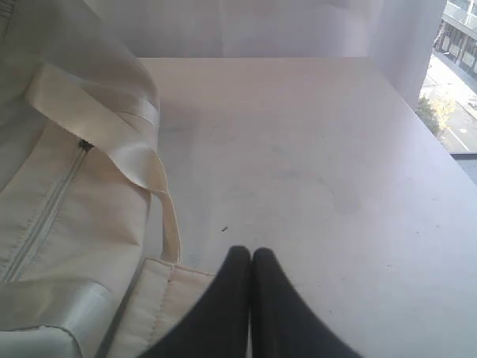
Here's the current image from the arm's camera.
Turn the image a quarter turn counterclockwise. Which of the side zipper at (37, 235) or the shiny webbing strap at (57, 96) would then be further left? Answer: The shiny webbing strap.
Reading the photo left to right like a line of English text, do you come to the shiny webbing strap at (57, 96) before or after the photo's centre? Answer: Before.
